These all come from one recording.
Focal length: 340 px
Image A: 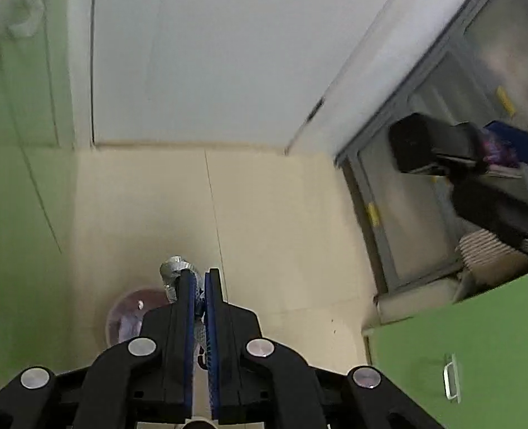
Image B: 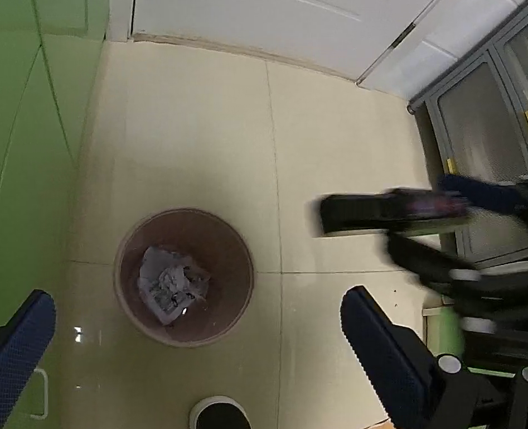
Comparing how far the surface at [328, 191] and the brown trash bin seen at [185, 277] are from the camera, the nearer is the brown trash bin seen at [185, 277].
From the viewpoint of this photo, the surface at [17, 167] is 25.2 cm away.
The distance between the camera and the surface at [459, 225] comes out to 20.0 cm.
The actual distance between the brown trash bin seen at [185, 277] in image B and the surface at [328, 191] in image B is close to 43.9 cm.
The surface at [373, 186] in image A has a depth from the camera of 126.2 cm.
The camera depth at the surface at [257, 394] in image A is 7.0 cm.
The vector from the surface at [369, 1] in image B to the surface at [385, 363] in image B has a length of 87.1 cm.
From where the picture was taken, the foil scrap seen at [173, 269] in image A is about 12.8 cm away.
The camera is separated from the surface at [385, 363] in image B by 8.8 cm.
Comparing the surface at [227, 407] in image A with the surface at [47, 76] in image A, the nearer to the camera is the surface at [227, 407] in image A.
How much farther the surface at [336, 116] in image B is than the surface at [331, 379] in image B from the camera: 21.7 cm.
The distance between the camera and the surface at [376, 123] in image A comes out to 118.8 cm.
